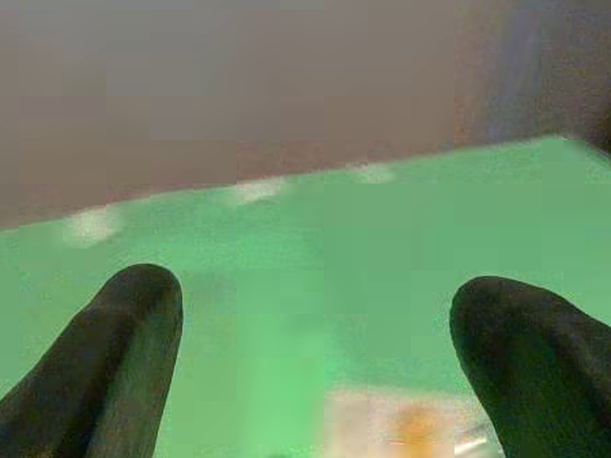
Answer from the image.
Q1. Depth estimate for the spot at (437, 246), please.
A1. About 16.7 in.

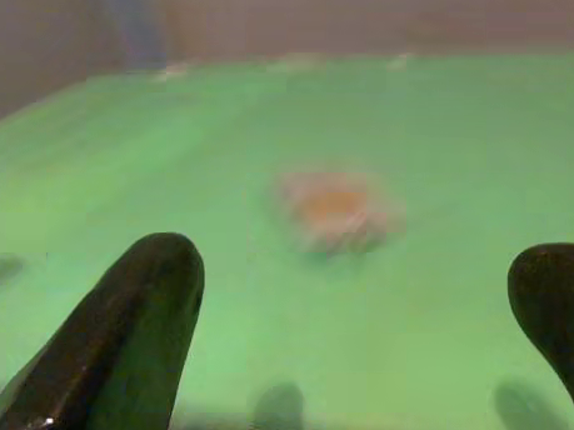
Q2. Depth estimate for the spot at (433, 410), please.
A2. About 6.4 in.

